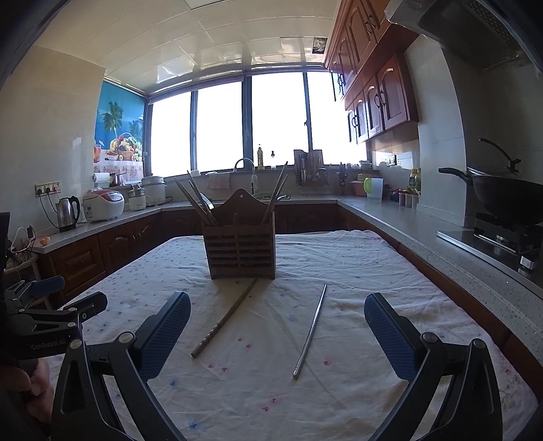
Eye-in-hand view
how wide would u say the slatted holder is
a) 5.8in b) 12.4in
Answer: a)
Which is nearer in depth, the wooden chopstick at (230, 311) or the slatted holder?
a) the wooden chopstick b) the slatted holder
Answer: a)
